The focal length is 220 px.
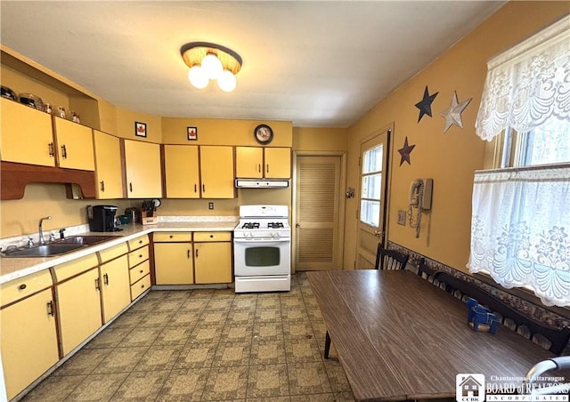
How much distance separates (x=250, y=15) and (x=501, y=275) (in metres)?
1.89

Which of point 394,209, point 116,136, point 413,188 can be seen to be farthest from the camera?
point 116,136

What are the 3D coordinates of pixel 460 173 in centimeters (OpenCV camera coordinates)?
(115, -18, 143)

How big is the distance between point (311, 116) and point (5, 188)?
3061mm

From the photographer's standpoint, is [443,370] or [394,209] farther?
[394,209]

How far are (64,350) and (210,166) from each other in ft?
7.77

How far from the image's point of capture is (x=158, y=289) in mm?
3084

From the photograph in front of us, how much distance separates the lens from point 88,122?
2477 mm

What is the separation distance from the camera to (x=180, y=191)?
10.7ft

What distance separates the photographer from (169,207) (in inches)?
137

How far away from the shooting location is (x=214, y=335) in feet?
7.08

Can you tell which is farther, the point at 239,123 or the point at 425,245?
the point at 239,123

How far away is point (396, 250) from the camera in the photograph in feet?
6.93

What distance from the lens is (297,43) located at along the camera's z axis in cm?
149

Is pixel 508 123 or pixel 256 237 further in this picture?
pixel 256 237

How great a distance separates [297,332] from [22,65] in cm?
333

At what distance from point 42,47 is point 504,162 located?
3079mm

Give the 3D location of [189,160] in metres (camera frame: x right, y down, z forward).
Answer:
(-1.41, -0.60, 3.22)

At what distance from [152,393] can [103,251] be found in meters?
1.34

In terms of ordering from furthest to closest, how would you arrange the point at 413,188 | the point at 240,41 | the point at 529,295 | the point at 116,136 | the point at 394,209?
the point at 116,136
the point at 394,209
the point at 413,188
the point at 240,41
the point at 529,295

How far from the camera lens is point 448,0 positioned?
1.13m

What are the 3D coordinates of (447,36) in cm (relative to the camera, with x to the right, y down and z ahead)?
(105, -106, 142)

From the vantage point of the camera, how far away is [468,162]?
1.37 m
